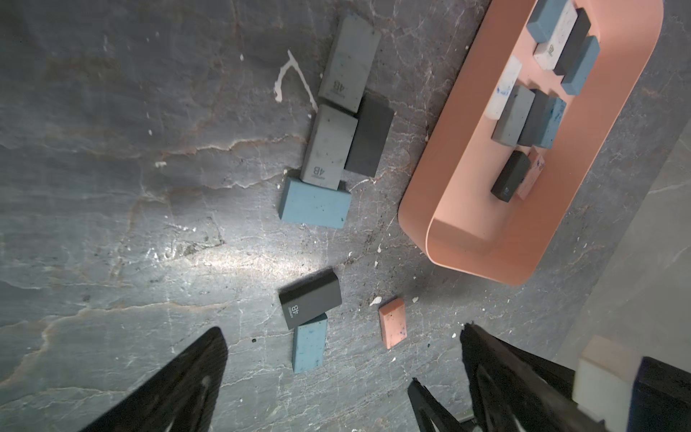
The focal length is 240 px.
Is the distance from the camera to pixel [183, 400] greater than the distance to pixel [98, 337]? Write 1 for yes and 0 for no. -> 0
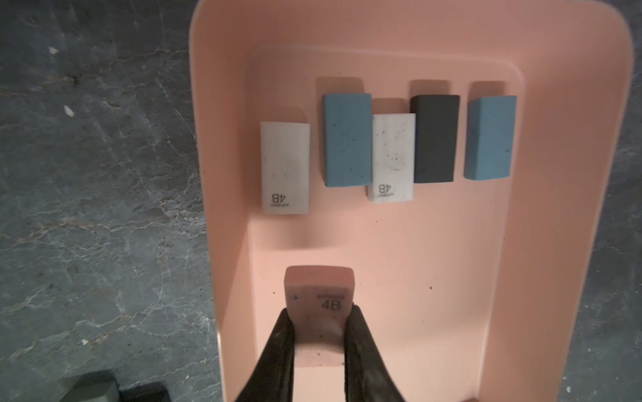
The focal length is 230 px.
Is the distance from the camera to pixel [426, 334] greater than the distance to pixel [314, 87]? Write 1 for yes and 0 for no. -> 1
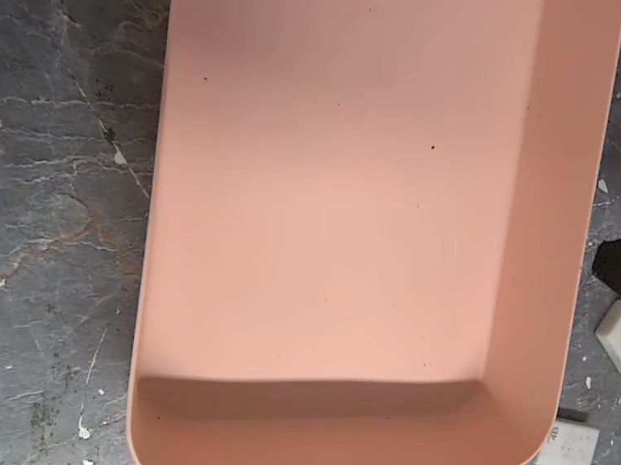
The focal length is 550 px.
Is the distance from the camera to pixel [210, 49] greater than the distance to pixel [412, 145]? Write 1 for yes and 0 for no. -> 0
